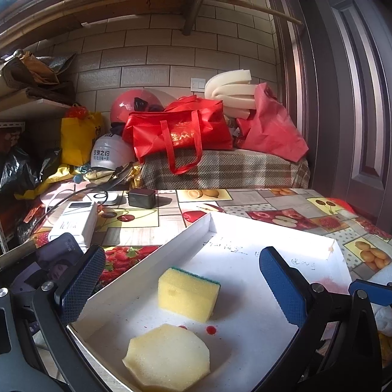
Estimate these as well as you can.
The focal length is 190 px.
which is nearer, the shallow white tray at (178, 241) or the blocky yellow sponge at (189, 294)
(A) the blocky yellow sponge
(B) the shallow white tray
A

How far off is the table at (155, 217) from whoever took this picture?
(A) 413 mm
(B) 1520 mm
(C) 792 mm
A

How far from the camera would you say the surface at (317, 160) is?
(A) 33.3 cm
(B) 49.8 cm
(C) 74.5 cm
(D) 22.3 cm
C

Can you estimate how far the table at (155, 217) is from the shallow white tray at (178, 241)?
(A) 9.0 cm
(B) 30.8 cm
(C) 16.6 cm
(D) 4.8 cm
C

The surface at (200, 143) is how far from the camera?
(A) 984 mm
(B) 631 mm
B

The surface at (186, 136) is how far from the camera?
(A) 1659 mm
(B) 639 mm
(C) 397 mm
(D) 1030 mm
B

